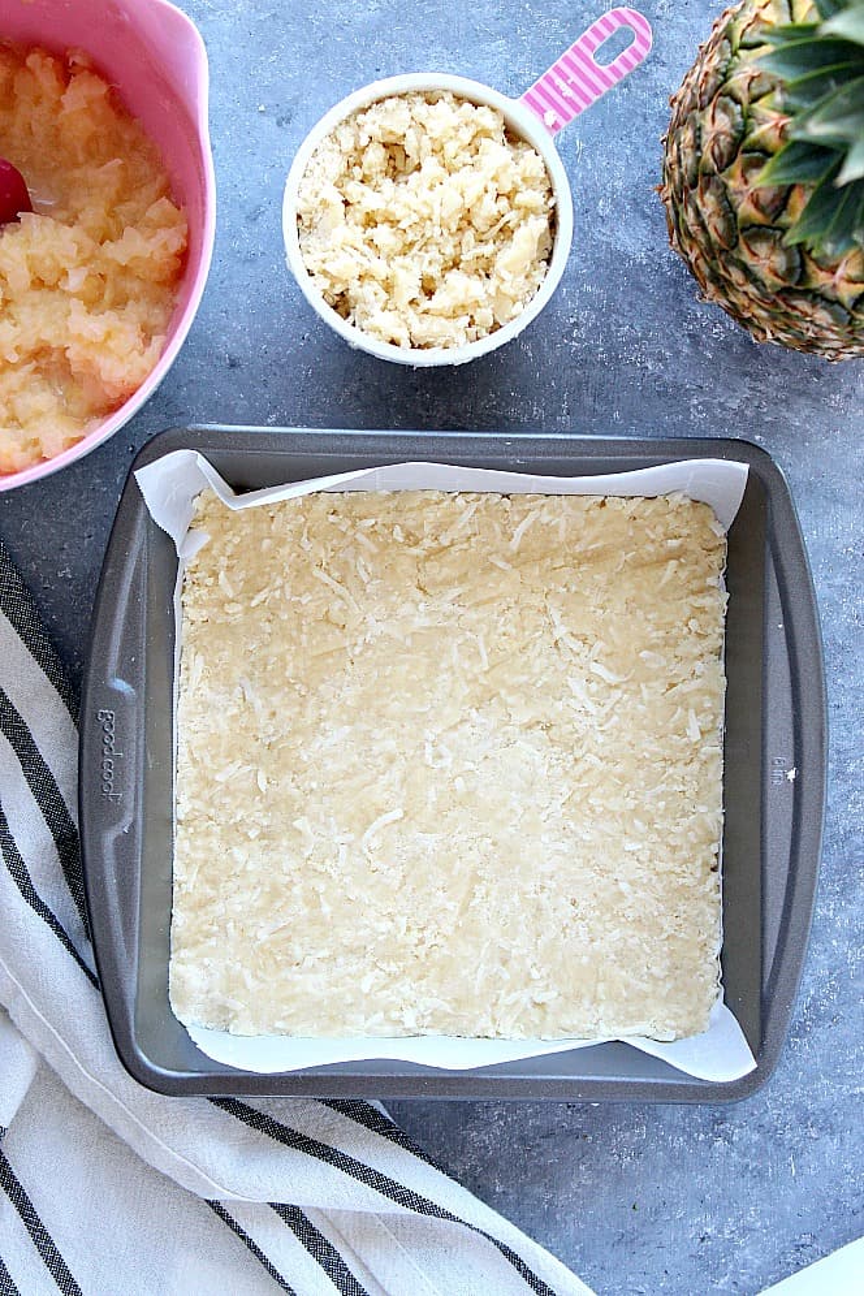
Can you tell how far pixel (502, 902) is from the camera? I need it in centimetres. 77.0 centimeters.
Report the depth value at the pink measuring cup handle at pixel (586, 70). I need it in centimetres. 74.1 centimeters.
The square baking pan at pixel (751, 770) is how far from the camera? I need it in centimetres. 75.5 centimeters.
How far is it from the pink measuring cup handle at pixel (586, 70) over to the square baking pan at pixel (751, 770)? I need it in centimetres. 26.8 centimeters.
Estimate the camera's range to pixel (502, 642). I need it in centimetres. 77.4 centimeters.
